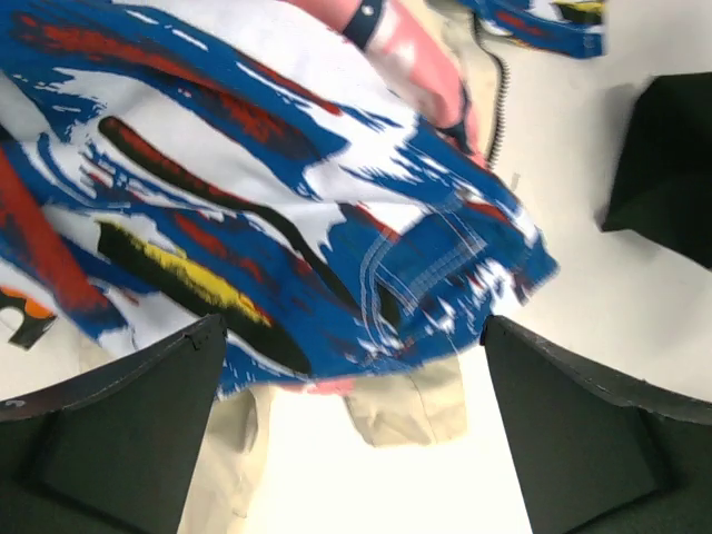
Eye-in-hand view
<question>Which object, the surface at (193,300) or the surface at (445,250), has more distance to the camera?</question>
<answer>surface at (445,250)</answer>
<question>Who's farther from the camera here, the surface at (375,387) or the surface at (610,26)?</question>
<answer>surface at (610,26)</answer>
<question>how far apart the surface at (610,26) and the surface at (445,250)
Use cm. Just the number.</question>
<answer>34.7</answer>
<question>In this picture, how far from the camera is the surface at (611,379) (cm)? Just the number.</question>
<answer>8.7</answer>
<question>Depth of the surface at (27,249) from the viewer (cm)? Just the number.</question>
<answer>19.8</answer>
